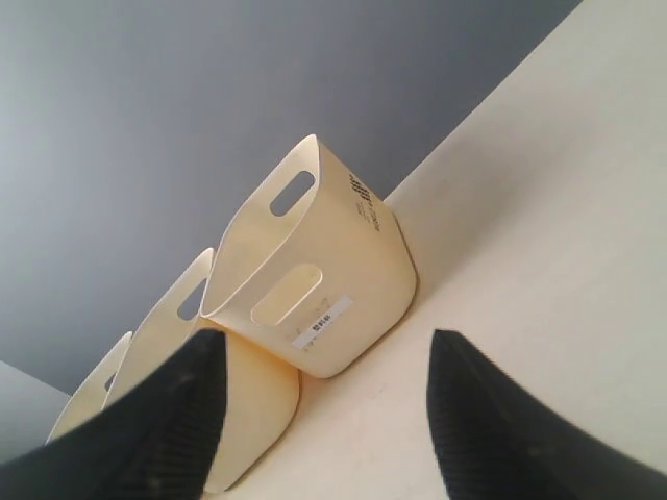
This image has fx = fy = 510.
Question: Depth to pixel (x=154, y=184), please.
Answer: 98.4 centimetres

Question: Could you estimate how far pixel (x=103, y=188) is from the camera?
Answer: 98.1 centimetres

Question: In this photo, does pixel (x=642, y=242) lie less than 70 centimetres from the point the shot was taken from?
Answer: Yes

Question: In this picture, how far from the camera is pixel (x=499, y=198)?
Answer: 48.4 centimetres

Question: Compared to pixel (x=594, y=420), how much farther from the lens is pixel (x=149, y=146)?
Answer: 66.4 centimetres

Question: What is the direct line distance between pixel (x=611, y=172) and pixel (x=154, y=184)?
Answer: 80.9 centimetres

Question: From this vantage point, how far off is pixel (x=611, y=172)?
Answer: 39.0 centimetres

